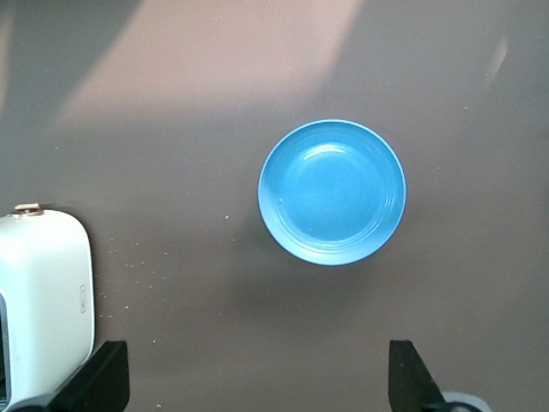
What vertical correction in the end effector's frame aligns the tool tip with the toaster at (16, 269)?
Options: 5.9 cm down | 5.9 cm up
5.9 cm down
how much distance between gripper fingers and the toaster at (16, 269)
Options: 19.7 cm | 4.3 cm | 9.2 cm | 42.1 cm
42.1 cm
